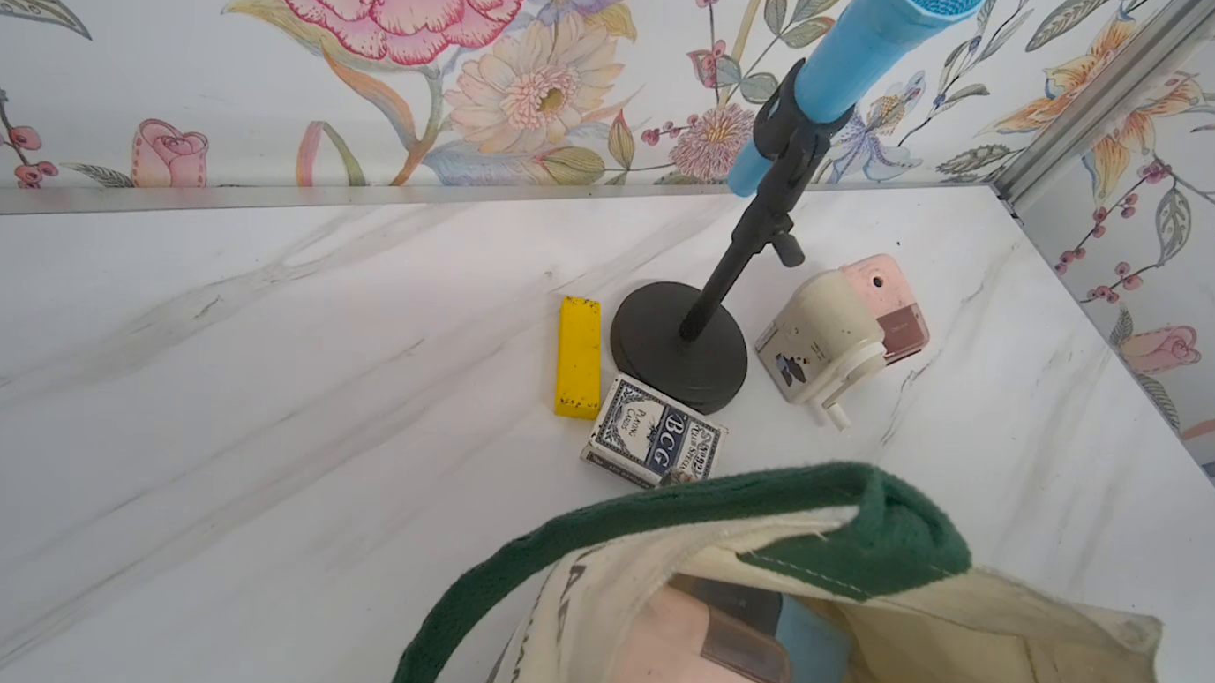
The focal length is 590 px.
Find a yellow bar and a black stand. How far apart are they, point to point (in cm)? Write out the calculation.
Yellow bar: pixel (580, 312), depth: about 44.3 cm
Black stand: pixel (679, 345), depth: about 45.1 cm
Gap across the image: about 7.9 cm
Depth gap = 45.1 - 44.3 = 0.8 cm
Straight-line distance = sqrt(gap across the image^2 + depth gap^2) = sqrt(7.9^2 + 0.8^2) = 7.9 cm
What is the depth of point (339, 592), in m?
0.325
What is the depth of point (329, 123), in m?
0.435
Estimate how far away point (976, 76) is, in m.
0.599
